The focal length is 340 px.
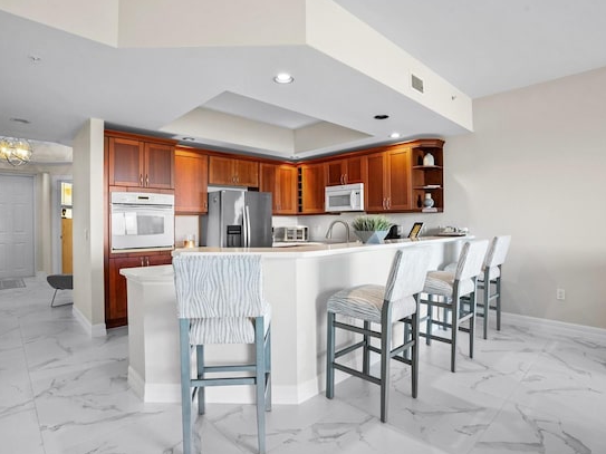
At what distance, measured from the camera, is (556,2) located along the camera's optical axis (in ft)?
7.54

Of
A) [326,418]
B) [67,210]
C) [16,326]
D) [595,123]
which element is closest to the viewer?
[326,418]

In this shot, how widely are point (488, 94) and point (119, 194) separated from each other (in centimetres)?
435

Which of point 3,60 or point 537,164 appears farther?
point 537,164

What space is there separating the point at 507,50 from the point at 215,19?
2.48 m

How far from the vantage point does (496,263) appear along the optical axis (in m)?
3.51

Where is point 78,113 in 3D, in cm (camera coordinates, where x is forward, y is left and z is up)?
(345, 220, 112)

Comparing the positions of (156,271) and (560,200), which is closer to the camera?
(156,271)

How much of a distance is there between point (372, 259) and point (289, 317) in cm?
96

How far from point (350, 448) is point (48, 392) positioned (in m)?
2.13

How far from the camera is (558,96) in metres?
3.49

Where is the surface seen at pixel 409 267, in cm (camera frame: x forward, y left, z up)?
(206, -64, -24)

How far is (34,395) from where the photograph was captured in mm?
2427

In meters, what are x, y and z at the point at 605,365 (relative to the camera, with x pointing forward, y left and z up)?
(2.74, -2.48, -1.13)

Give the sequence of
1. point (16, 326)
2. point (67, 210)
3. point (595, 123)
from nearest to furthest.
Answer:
point (595, 123), point (16, 326), point (67, 210)

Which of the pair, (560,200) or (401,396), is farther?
(560,200)

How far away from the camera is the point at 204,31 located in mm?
2121

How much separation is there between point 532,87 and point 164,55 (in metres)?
3.70

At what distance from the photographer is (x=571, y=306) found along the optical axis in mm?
3480

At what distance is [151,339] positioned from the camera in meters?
2.27

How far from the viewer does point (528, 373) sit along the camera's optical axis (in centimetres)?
261

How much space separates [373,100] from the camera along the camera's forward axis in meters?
3.09

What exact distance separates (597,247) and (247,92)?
3646mm
